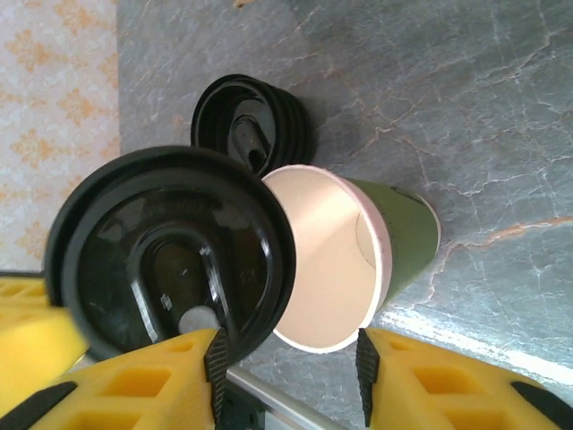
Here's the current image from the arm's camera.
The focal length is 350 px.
When pixel columns are numbered from the right, which object has the smaller column index, the black lid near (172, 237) or the takeout coffee cup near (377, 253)?
A) the takeout coffee cup
B) the black lid
A) the takeout coffee cup

Hauling the black lid over to the takeout coffee cup, which side of the black lid is the trailing side, left or right?
A) right
B) left
B) left

